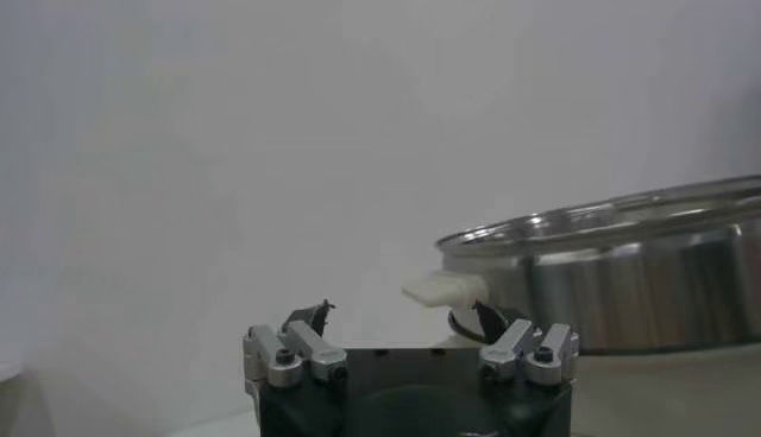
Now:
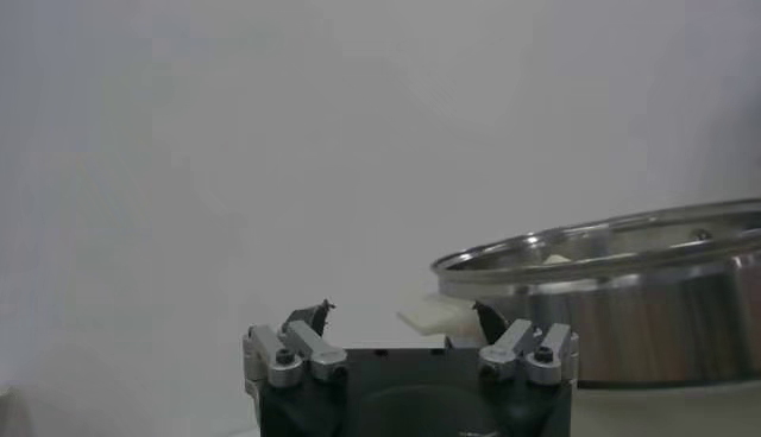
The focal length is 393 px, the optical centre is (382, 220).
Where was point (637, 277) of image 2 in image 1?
[639, 246]
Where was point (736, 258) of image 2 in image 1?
[736, 225]
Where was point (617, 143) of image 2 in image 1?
[622, 126]
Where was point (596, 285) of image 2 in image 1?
[598, 254]
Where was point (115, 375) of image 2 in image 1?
[125, 356]
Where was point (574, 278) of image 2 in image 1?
[577, 248]
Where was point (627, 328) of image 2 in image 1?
[628, 295]
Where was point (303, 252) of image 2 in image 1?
[308, 235]
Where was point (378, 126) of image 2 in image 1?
[382, 109]
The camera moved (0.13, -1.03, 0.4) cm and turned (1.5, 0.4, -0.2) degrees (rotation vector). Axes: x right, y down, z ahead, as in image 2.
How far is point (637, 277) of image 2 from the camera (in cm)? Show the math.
Same point in image 1: (639, 246)
Lens distortion: small
With the camera's turn undone = (639, 246) rotated by (-1.5, -0.4, 0.2) degrees = (636, 257)
Disparity in y = 257 - 277 = -20 px
Pixels from centre = 257 - 220 = 37 px
Depth = (focal length * move down - pixels from centre * move ahead) / disparity = (393 * (-1.03) - 37 * 0.4) / (-20) = (-404.79 - 14.8) / (-20) = -419.59 / (-20) = 21.0 cm
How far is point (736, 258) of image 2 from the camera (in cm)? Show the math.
Same point in image 1: (736, 225)
Lens distortion: small
With the camera's turn undone = (736, 225) rotated by (-1.5, -0.4, 0.2) degrees = (731, 236)
Disparity in y = 236 - 258 = -22 px
Pixels from centre = 236 - 220 = 16 px
Depth = (focal length * move down - pixels from centre * move ahead) / disparity = (393 * (-1.03) - 16 * 0.4) / (-22) = (-404.79 - 6.4) / (-22) = -411.19 / (-22) = 18.7 cm
